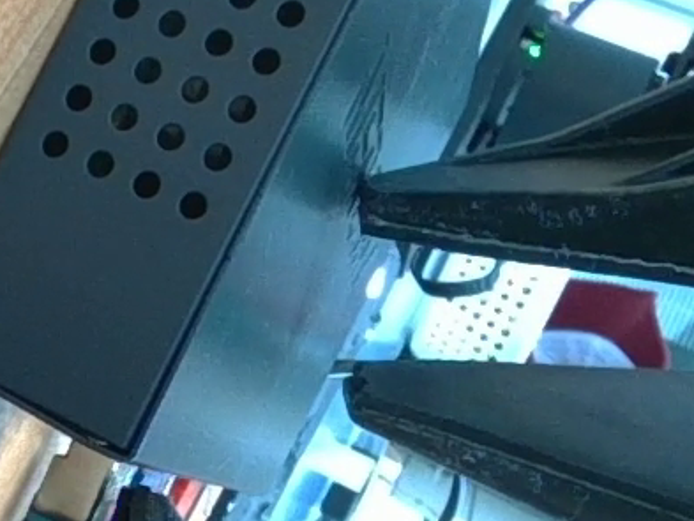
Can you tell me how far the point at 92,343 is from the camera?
10.5cm

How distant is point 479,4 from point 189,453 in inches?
3.90

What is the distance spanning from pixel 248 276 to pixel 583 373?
8.4cm

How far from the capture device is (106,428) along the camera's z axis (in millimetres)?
104

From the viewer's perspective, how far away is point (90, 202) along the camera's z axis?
10.8 cm

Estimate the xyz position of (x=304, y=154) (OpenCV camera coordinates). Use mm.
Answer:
(-5, -11, 121)

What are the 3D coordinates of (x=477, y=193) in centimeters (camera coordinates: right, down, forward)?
(1.6, -0.8, 16.0)

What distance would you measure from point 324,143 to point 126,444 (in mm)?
42

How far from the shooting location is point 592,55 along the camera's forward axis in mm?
546

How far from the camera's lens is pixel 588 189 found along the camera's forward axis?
154 mm

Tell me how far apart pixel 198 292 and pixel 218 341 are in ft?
0.043

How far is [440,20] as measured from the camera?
6.49 inches

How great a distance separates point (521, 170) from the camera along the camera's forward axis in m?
0.171

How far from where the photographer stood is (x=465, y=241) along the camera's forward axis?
16.2 centimetres

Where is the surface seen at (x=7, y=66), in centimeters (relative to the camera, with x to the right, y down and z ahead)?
(-3.1, -1.8, 10.3)

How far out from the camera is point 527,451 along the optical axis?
0.164 metres
